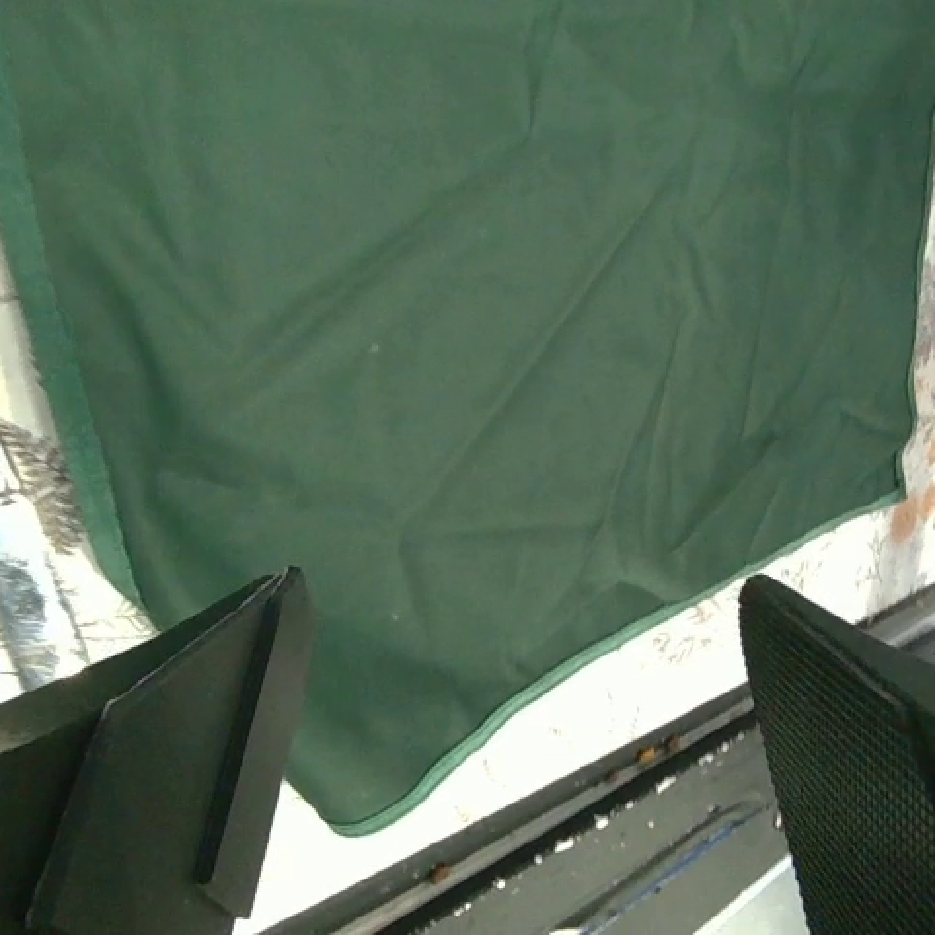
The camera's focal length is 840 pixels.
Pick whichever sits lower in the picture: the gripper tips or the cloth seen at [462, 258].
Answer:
In the picture, the gripper tips appear lower than the cloth seen at [462, 258].
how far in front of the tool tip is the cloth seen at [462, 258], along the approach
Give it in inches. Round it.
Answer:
The cloth seen at [462, 258]: 6 in.
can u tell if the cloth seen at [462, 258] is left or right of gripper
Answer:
Going by the photo, left.
